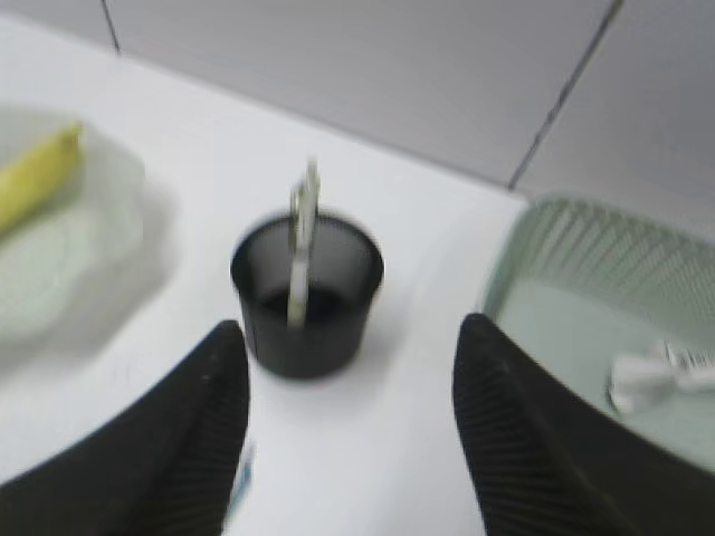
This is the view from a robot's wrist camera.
Q1. how far away is pixel (547, 250) from the camera in this shot
Reply in plain English.
A1. About 39 centimetres.

Q2. From the camera's point of view, is pixel (402, 312) more than 20 centimetres away? Answer yes or no.
A2. Yes.

Q3. please estimate depth for pixel (37, 137)
Reply in plain English.
A3. Depth: 39 centimetres.

Q4. I'd like the distance from the camera to pixel (678, 221). Reply in plain English.
A4. Somewhere near 43 centimetres.

